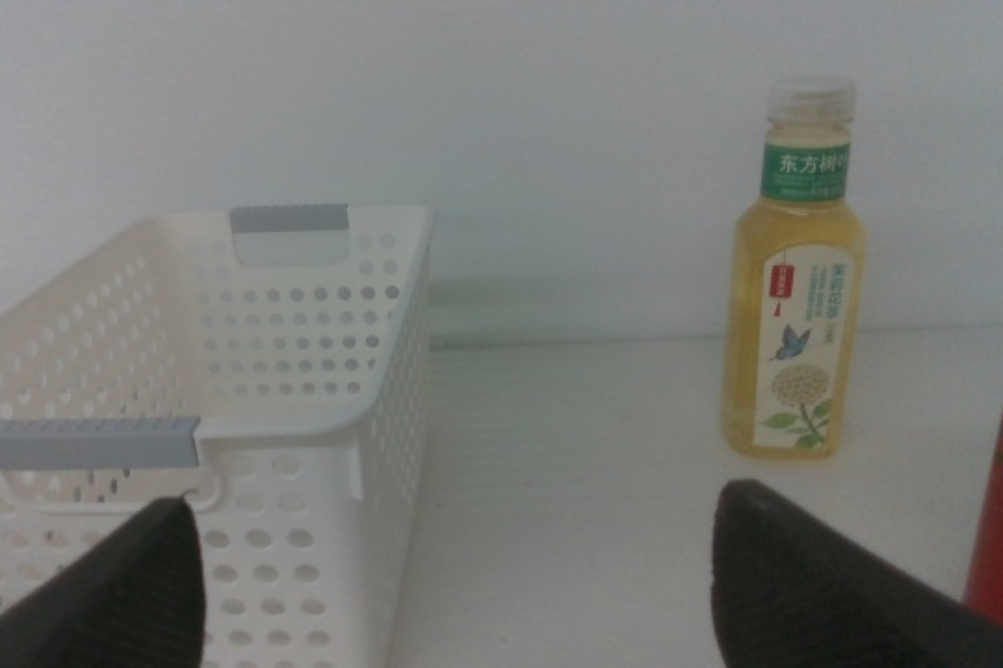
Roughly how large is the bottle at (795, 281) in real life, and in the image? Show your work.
Physical span ≈ 20.4 cm
Endpoints: (782, 456), (812, 79)
Span in the image = √((812 - 782)² + (456 - 79)²) = 378 px
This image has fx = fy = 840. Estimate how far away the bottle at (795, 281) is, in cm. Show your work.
Distance from the camera = focal length × physical span / span in the image = 840 × 20.4 / 378 = 45.3 cm
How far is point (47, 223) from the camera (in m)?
0.615
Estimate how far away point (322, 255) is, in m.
0.497
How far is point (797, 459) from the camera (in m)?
0.478
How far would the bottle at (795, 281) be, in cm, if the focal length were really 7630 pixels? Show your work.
Distance from the camera = focal length × physical span / span in the image = 7630 × 20.4 / 378 = 411.8 cm
